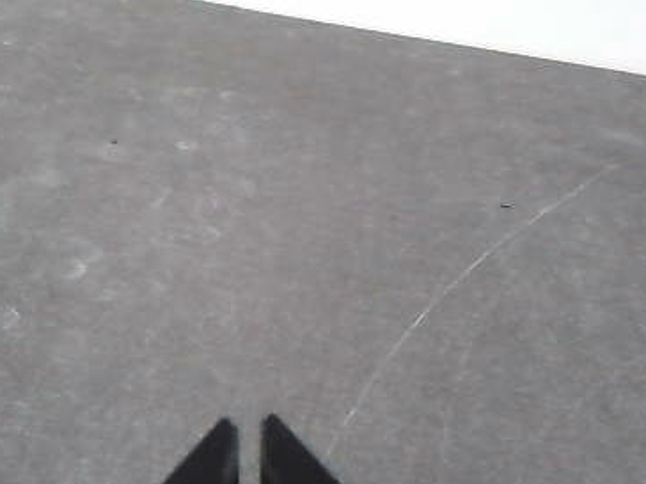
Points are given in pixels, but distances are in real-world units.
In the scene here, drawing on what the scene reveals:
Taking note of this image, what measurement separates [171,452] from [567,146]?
1.305ft

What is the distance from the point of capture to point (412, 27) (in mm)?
705

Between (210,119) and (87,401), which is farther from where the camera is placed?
(210,119)

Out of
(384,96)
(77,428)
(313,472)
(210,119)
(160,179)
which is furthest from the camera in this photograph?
(384,96)

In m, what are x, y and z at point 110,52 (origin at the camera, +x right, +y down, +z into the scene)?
(-0.150, -0.134, 0.556)

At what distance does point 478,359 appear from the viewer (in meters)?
0.346

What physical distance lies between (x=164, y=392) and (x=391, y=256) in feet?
0.505

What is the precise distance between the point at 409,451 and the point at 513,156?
0.293 m

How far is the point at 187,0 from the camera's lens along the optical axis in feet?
2.249

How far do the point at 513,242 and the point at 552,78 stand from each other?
11.68 inches

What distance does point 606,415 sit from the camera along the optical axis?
0.333 m

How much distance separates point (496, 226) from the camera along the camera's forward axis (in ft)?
1.477

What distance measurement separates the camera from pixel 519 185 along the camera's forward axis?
501 mm

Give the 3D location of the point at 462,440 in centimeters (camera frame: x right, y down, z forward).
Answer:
(5.1, 7.4, 30.2)

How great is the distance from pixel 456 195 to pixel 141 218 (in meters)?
0.189

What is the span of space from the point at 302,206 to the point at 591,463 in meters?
0.190

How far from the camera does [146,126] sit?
1.537 ft

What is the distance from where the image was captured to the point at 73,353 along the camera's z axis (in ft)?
0.967

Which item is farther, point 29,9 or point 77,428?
point 29,9

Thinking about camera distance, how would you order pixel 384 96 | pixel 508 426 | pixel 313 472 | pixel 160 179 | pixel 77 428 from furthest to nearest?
pixel 384 96, pixel 160 179, pixel 508 426, pixel 77 428, pixel 313 472

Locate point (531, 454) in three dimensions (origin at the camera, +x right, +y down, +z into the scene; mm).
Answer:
(76, 79, 304)

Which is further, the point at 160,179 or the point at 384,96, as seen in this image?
the point at 384,96

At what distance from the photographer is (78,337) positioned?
302 mm
